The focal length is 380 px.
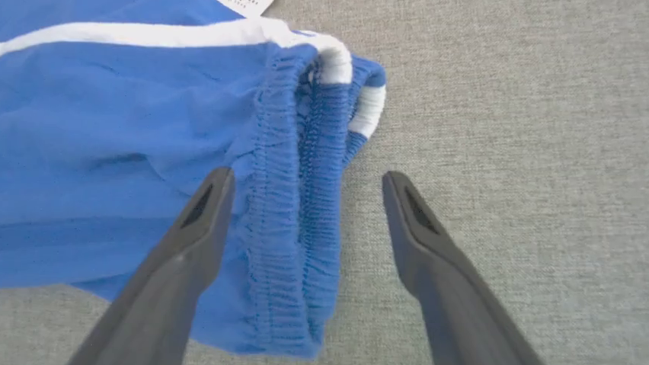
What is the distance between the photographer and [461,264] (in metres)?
0.078

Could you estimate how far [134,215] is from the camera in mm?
152

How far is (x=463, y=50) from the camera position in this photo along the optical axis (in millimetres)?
161

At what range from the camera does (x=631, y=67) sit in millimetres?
150

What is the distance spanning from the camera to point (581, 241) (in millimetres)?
142

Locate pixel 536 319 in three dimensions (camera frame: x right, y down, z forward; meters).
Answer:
(0.074, 0.047, 0.141)

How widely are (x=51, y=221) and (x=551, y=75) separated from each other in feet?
0.732

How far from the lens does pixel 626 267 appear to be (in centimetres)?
13.9

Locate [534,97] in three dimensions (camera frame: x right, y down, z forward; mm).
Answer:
(83, -34, 153)

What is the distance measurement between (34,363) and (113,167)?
109 mm

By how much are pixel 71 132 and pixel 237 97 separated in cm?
8.2

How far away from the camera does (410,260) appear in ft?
0.283

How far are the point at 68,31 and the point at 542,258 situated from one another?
0.238 metres

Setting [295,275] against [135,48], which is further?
[135,48]

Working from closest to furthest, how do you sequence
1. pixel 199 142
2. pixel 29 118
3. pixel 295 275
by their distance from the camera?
pixel 295 275, pixel 199 142, pixel 29 118

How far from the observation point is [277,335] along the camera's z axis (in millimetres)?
125

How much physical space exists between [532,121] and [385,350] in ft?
0.343

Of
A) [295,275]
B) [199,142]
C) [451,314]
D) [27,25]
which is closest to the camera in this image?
[451,314]

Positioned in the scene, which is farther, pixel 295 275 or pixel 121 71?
pixel 121 71

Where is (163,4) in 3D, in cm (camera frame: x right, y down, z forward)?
(-8.0, -8.8, 17.4)

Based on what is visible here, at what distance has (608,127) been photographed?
147mm

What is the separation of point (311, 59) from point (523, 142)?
3.60 inches

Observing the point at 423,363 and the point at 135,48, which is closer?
the point at 423,363
